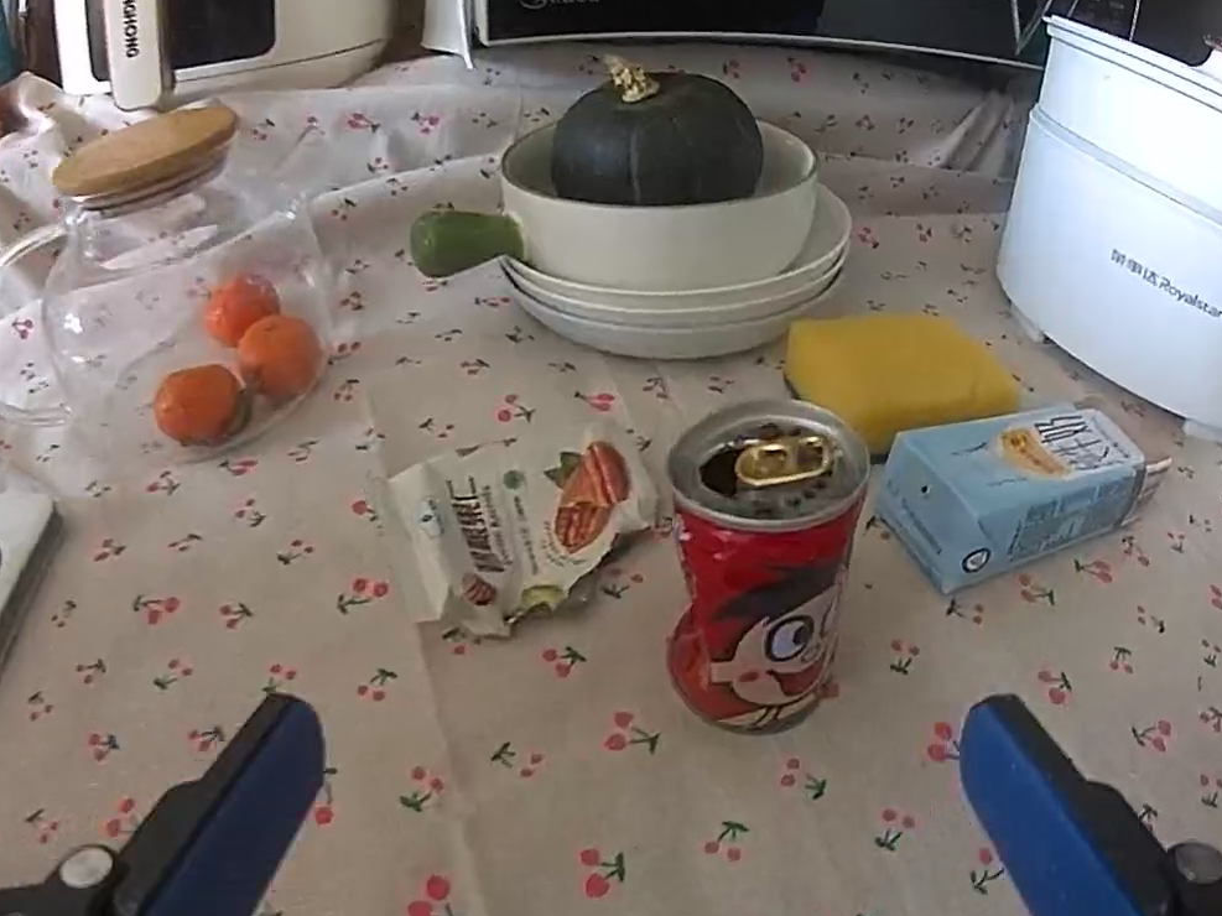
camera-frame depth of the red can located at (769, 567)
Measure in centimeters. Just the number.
16.4
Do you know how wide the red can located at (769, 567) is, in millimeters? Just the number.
39
